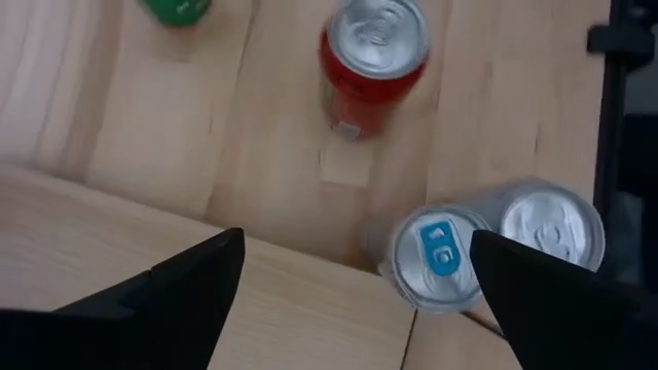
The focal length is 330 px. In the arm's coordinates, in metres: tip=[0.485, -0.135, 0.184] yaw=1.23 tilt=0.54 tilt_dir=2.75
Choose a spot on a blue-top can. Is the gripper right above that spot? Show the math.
Blue-top can: at (437, 257)
Where the gripper would land: (337, 250)
Gap right in the image ≈ 0.041 m
Gap up in the image ≈ -0.004 m
Image right, in the arm's axes = (cos(yaw), sin(yaw)) = (cos(1.23), sin(1.23)) = (0.334, 0.942)
Image up, in the arm's axes = (-sin(yaw), cos(yaw)) = (-0.942, 0.334)
Move = gap right × image right + gap up × image up = 0.041 × (0.334, 0.942) + (-0.004) × (-0.942, 0.334) = (0.017, 0.037) m
Goal = tip + move = (0.485, -0.135) + (0.017, 0.037) = (0.502, -0.098) m
Distance to move = √(0.017² + 0.037²) = 0.041 m
Lined up (within 0.02 m)? 0.041 ≥ 0.02, so no
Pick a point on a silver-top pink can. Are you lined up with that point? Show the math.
Silver-top pink can: at (550, 224)
Where the gripper would land: (337, 250)
Gap right in the image ≈ 0.106 m
Gap up in the image ≈ 0.012 m
Image right, in the arm's axes = (cos(yaw), sin(yaw)) = (cos(1.23), sin(1.23)) = (0.334, 0.942)
Image up, in the arm's axes = (-sin(yaw), cos(yaw)) = (-0.942, 0.334)
Move = gap right × image right + gap up × image up = 0.106 × (0.334, 0.942) + 0.012 × (-0.942, 0.334) = (0.024, 0.104) m
Goal = tip + move = (0.485, -0.135) + (0.024, 0.104) = (0.509, -0.031) m
Distance to move = √(0.024² + 0.104²) = 0.107 m
Lined up (within 0.02 m)? 0.107 ≥ 0.02, so no
